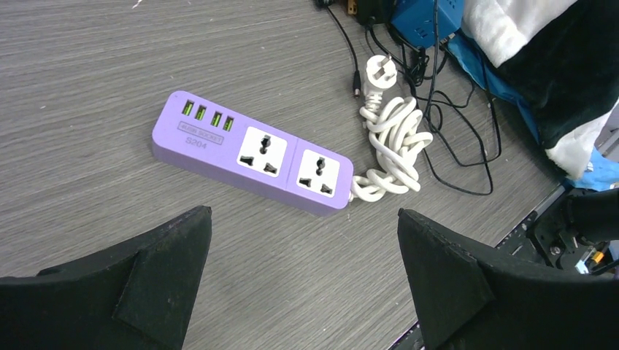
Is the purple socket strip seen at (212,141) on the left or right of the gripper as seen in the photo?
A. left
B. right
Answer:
A. left
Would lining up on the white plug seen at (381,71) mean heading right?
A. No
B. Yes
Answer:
B. Yes
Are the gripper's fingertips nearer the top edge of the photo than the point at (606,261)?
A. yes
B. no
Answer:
A. yes
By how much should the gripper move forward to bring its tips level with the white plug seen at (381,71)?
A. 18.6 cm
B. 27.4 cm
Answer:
A. 18.6 cm
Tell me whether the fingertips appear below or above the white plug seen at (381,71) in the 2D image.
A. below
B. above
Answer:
A. below
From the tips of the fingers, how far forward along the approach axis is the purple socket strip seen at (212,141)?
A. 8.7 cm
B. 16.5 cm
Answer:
A. 8.7 cm
